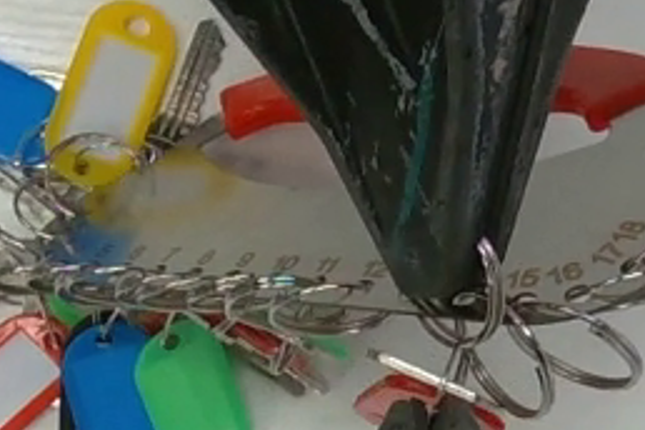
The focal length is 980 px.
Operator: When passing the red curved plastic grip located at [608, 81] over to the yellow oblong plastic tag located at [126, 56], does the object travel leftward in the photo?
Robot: Yes
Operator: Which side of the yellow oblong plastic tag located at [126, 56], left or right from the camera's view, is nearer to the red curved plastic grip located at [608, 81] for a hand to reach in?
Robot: Right
